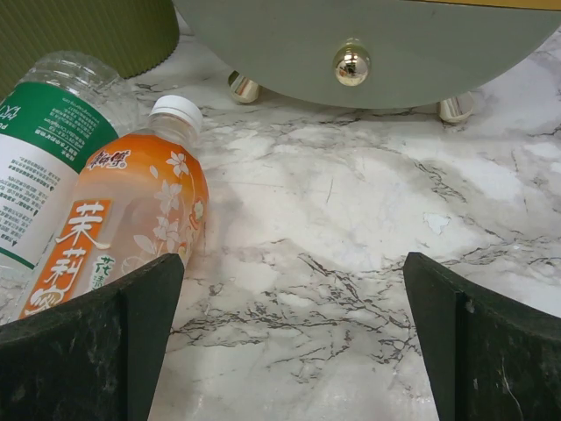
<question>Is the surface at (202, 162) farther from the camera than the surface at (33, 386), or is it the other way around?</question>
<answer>the surface at (202, 162)</answer>
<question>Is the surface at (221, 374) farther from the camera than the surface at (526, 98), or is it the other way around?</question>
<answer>the surface at (526, 98)</answer>
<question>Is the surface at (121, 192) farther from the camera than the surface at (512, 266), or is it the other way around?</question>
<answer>the surface at (512, 266)</answer>
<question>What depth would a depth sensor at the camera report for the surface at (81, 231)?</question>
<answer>165 mm</answer>
